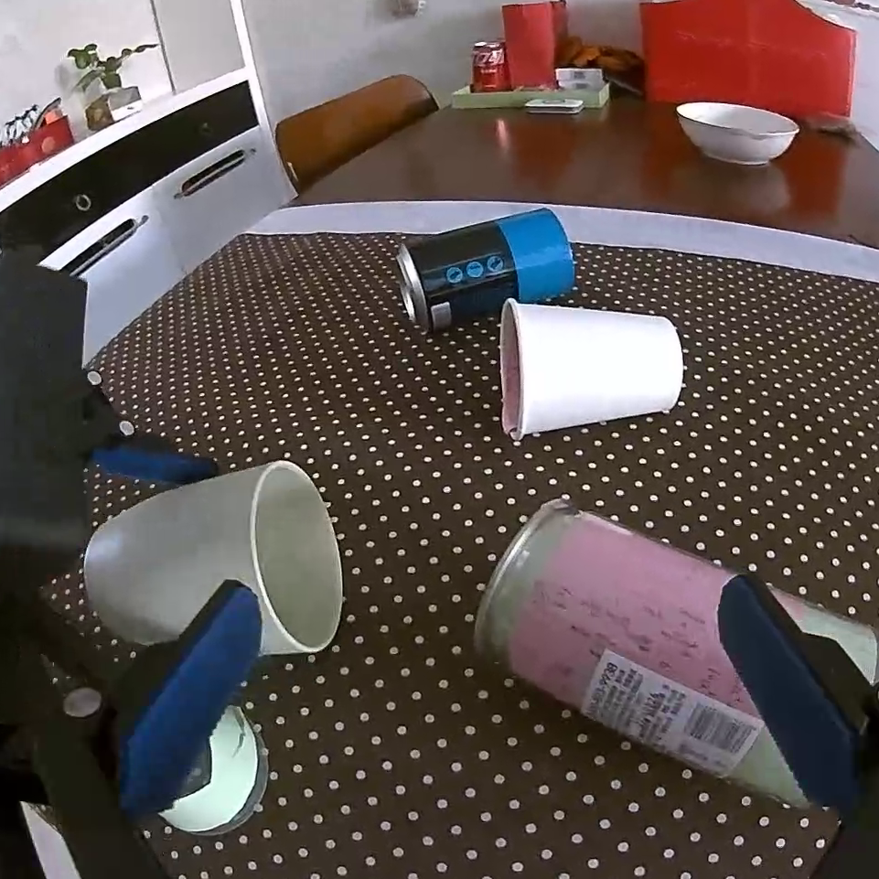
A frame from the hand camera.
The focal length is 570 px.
If you moved straight from the lens to each object at the same pace, which trip, to the white paper cup or the pale green lid, would be slower?
the white paper cup

Rotate this picture by 180°. Which side is the pale green lid on relative to the white paper cup, right or left?
right

If the pink jar were pushed directly away from the pale green lid, would it move to the right or left in the image?
right

Turn the image a quarter turn anticlockwise: which of the pale green lid or the white paper cup is then nearer the left-hand edge?
the white paper cup

Seen through the front of a slide of this image, which side holds the pink jar, left or right?
right

